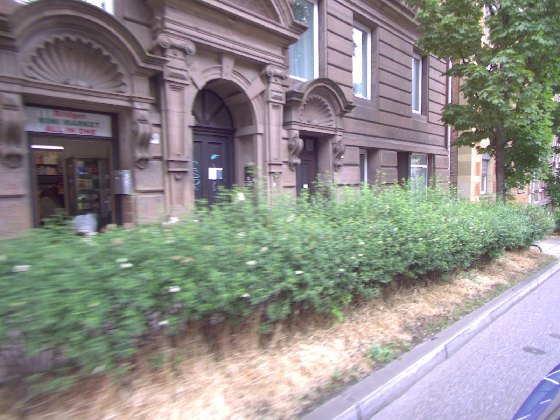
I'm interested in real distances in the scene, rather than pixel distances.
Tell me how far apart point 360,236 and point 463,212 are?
9.65 ft

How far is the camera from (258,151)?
261 inches

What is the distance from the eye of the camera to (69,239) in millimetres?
2083

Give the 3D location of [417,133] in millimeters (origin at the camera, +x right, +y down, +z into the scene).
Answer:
(4518, -2427, 11439)

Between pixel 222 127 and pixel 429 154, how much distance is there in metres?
8.63

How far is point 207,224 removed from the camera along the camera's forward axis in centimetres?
250

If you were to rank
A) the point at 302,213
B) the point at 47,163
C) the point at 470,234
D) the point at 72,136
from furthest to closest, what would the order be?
1. the point at 47,163
2. the point at 470,234
3. the point at 72,136
4. the point at 302,213

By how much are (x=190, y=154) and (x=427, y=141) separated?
9.34m

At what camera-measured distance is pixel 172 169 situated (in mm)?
5233

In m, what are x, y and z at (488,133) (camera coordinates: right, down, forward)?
(4.83, -1.70, 8.10)

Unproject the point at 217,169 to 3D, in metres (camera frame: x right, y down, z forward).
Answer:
(-1.25, -0.78, 6.88)

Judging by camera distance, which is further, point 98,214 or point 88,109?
point 98,214

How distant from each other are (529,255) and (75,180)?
9989mm

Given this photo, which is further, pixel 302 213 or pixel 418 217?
pixel 418 217

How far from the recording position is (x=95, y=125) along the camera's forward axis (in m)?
4.95

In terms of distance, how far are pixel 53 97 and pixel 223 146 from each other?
318 centimetres

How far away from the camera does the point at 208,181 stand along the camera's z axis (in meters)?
6.67

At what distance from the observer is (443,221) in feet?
15.6

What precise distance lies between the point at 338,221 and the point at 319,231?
1.25 feet

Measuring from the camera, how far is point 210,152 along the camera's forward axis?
264 inches

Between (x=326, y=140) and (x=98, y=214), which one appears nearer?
(x=98, y=214)

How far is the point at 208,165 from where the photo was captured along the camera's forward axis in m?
6.72

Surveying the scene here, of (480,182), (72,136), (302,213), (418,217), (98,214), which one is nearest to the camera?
(302,213)
